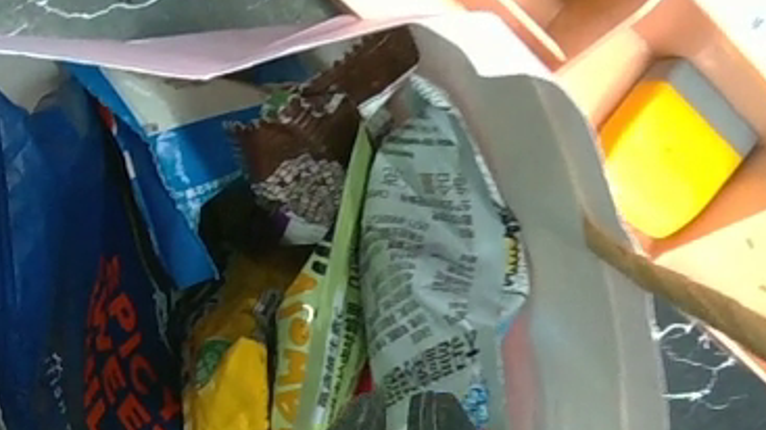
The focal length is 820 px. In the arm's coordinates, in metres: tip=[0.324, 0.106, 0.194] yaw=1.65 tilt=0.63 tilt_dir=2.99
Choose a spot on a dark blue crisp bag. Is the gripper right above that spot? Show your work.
Dark blue crisp bag: pixel (59, 284)
Going straight down, the gripper lands at: (376, 350)
Offset right in the image ≈ -0.060 m
Offset up in the image ≈ 0.021 m
Image right, in the arm's axes = (cos(yaw), sin(yaw)) = (cos(1.65), sin(1.65)) = (-0.079, 0.997)
Image up, in the arm's axes = (-sin(yaw), cos(yaw)) = (-0.997, -0.079)
Move = offset right · image right + offset up · image up = -0.060 · (-0.079, 0.997) + 0.021 · (-0.997, -0.079) = (-0.016, -0.061) m
New position = tip + move = (0.324, 0.106) + (-0.016, -0.061) = (0.308, 0.045) m
Distance to move = √((-0.016)² + (-0.061)²) = 0.063 m
Lined up (within 0.02 m)? 0.063 ≥ 0.02, so no
